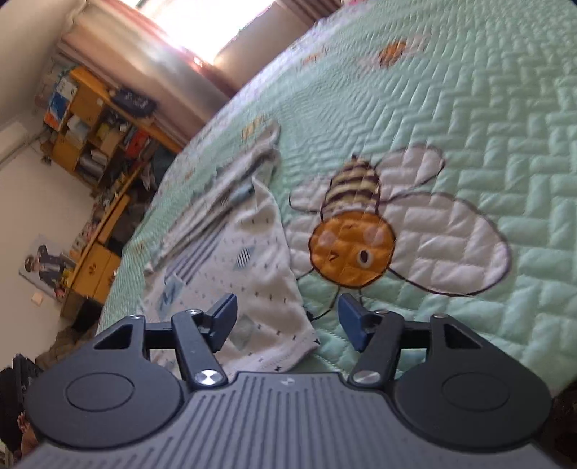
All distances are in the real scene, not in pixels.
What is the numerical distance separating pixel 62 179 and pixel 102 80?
3.516 ft

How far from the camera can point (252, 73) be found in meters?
2.104

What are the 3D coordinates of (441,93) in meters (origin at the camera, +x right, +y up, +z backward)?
(0.136, 0.125, -0.188)

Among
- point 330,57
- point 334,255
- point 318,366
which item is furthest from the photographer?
point 330,57

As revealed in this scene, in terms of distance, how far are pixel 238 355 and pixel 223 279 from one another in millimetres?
94

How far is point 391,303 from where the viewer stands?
139 mm

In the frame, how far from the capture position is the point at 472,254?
4.54 inches

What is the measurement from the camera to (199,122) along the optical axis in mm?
2246

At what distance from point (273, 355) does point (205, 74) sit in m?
2.506

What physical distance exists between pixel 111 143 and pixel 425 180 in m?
2.706

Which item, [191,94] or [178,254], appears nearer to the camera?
[178,254]

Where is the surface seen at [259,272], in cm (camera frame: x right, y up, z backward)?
(-2.5, -3.2, -23.1)

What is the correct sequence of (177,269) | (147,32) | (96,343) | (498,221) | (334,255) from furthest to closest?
1. (147,32)
2. (177,269)
3. (334,255)
4. (498,221)
5. (96,343)

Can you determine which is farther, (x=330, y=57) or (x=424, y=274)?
(x=330, y=57)

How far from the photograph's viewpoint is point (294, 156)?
0.324 metres

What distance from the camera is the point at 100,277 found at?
1.443 metres

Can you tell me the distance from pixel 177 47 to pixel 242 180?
2357mm

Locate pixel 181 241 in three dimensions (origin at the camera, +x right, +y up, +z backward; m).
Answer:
(-0.186, -0.011, -0.447)

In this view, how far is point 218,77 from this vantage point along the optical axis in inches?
81.52

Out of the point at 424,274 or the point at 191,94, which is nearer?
the point at 424,274

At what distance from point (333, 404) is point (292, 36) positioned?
2.600m

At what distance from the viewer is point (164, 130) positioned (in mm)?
2203

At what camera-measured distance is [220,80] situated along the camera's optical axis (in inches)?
82.27
